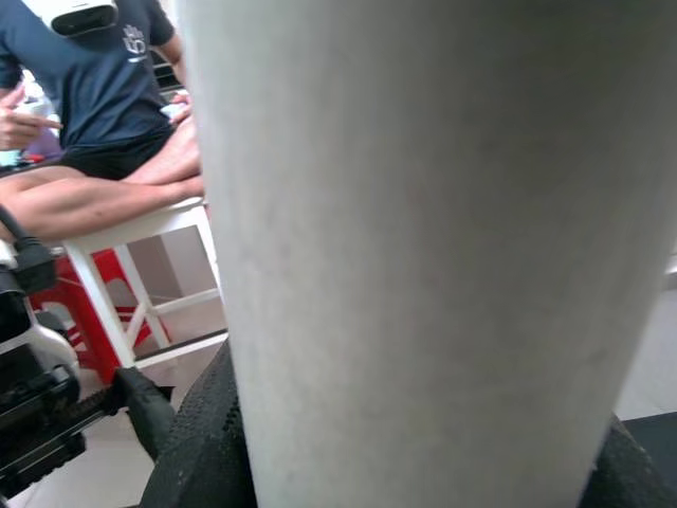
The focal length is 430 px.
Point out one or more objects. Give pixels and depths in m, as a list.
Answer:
- seated person [95,126]: 1.004 m

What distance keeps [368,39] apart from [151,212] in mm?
1042

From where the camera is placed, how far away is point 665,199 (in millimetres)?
47

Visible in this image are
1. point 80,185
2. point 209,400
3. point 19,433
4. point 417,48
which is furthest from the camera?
point 80,185

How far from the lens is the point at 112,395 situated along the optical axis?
21.0cm

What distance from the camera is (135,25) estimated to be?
998 millimetres

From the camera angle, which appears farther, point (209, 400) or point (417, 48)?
point (209, 400)

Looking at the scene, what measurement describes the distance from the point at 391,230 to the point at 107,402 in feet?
0.707

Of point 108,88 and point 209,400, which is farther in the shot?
point 108,88

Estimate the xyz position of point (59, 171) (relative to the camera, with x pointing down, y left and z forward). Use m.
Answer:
(-0.167, 0.599, 0.930)

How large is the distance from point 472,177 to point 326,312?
0.076 feet

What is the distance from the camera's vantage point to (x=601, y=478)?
6.4cm

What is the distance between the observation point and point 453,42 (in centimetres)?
4.0

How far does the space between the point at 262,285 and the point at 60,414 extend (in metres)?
0.206

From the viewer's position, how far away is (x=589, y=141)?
43 mm

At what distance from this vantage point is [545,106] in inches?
1.63

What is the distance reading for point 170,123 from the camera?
1090 millimetres

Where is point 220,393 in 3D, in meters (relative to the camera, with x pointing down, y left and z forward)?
(0.023, 0.018, 0.068)
